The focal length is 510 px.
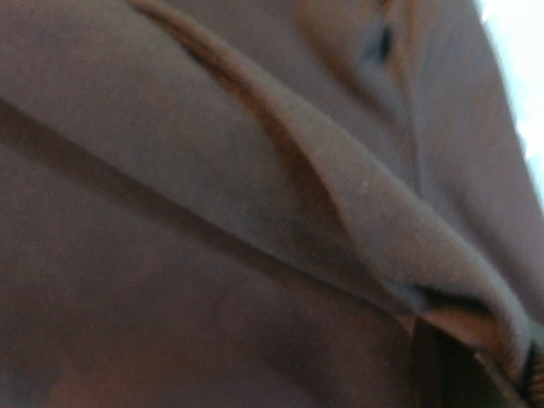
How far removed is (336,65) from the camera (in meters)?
0.206

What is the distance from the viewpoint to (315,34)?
8.11 inches

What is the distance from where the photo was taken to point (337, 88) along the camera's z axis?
0.675 ft

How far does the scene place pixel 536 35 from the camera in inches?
9.30

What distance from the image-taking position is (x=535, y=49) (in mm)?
236

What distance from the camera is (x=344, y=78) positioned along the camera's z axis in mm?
206
